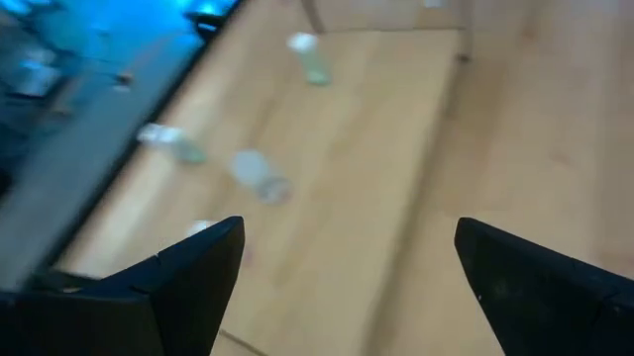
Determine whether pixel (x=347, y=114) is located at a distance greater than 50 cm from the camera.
Nope.
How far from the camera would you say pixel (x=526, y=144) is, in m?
Approximately 0.334 m.
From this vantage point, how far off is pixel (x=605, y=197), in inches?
Approximately 11.3 in.
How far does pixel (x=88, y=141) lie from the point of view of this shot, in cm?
Approximately 229.5 cm.
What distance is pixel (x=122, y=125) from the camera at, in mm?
Approximately 2255 mm.
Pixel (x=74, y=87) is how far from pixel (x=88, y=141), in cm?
Approximately 88.8 cm.
